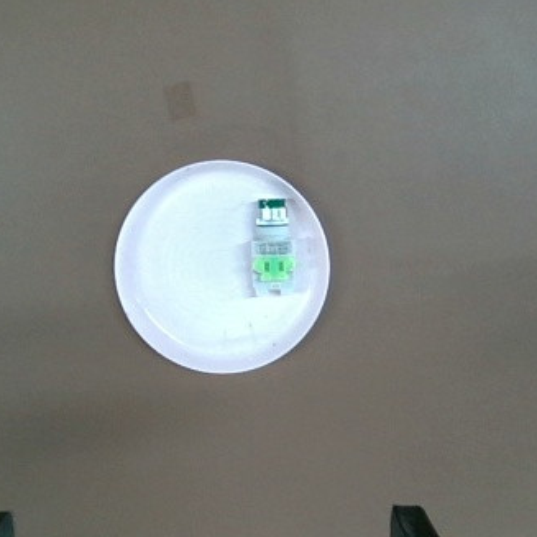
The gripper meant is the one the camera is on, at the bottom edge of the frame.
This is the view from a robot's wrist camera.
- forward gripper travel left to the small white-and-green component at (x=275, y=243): 37.4 centimetres.
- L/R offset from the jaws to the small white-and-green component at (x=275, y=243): 3.3 centimetres to the right.
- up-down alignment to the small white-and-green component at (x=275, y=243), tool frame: 6.1 centimetres up.
